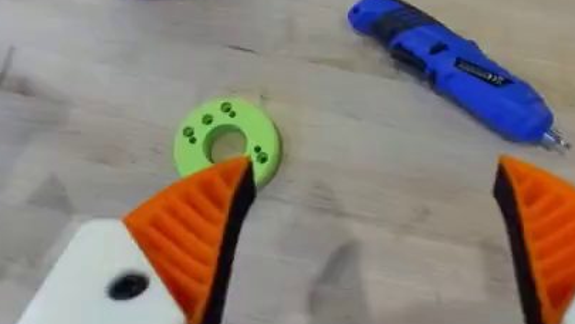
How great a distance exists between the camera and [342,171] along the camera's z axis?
0.454 m

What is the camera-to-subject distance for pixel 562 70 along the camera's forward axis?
44.9 cm

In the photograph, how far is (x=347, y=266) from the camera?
0.432m

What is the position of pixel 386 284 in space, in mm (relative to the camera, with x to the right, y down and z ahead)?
(82, 101, 424)

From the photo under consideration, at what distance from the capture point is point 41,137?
1.645ft

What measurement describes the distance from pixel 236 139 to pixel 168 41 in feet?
0.410

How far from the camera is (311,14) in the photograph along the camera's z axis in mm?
500

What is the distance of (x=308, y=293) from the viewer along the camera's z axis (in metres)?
0.431

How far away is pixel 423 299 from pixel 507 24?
268 mm

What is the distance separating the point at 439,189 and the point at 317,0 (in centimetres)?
21.9

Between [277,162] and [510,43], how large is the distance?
0.804ft

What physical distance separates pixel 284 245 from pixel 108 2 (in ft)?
0.979

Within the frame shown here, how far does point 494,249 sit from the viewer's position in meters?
0.418

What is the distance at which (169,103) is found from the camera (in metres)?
0.494

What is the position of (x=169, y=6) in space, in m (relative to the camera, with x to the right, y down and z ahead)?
(-0.114, -0.152, 0.522)

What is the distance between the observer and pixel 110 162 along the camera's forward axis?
1.593ft

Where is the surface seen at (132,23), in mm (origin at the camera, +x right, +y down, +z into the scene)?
(-148, -135, 522)

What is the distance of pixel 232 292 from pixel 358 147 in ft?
0.529
